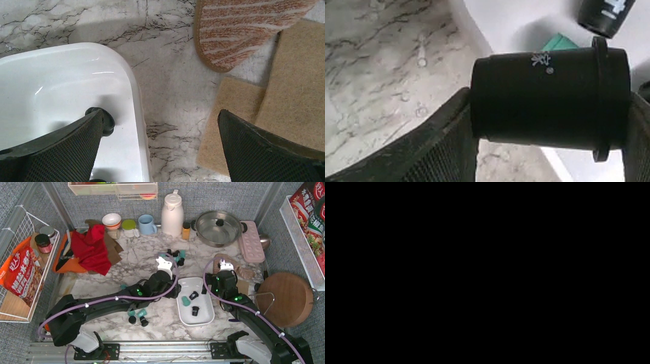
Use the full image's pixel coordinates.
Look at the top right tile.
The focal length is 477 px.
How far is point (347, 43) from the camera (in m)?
0.250
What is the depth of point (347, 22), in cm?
25.1
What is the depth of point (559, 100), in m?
0.129
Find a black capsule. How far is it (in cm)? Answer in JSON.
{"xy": [550, 96], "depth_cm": 12.9}
